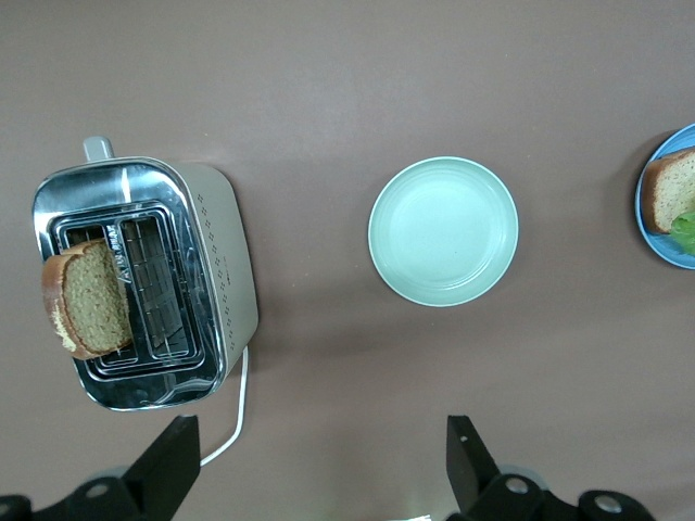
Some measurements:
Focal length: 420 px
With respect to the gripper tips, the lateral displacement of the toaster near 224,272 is 12.6cm left.
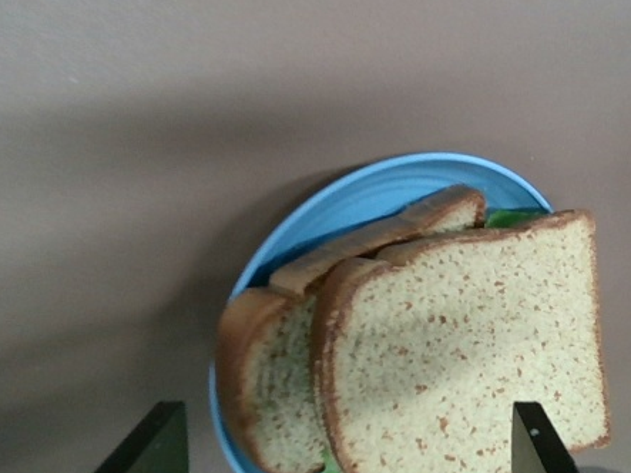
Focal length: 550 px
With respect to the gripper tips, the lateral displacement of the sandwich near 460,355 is 4.1cm right.
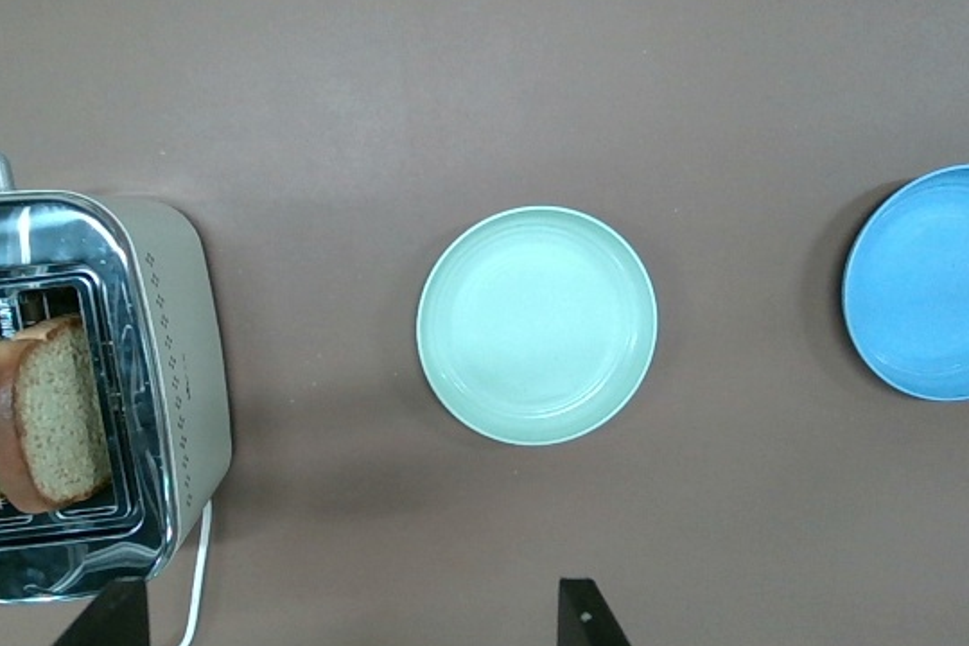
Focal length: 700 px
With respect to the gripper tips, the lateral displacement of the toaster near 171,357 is 13.6cm left.
